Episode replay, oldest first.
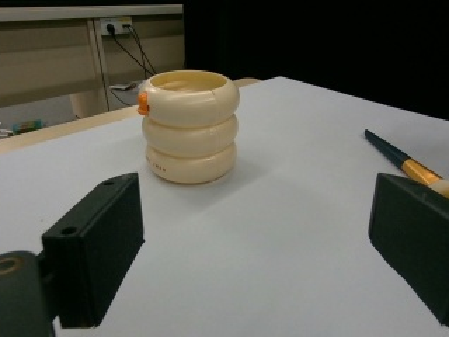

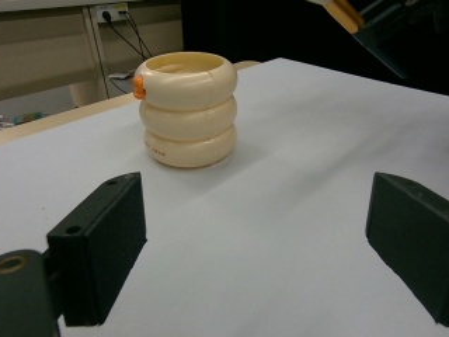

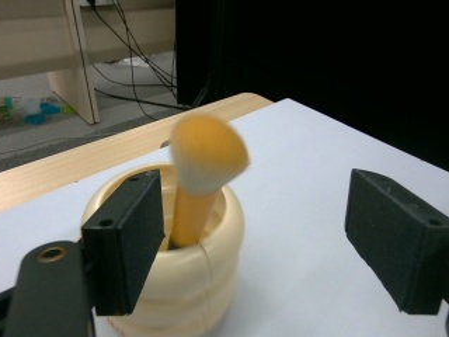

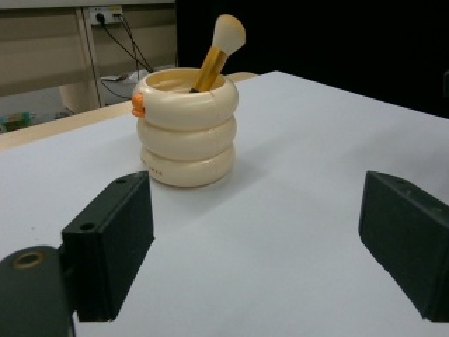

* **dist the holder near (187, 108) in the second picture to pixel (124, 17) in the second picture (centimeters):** 158
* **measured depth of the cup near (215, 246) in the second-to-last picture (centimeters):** 17
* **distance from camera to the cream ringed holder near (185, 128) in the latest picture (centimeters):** 28
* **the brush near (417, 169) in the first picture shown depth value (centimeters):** 34
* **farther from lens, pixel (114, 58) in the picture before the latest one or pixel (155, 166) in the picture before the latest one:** pixel (114, 58) in the picture before the latest one
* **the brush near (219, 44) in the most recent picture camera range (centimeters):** 30
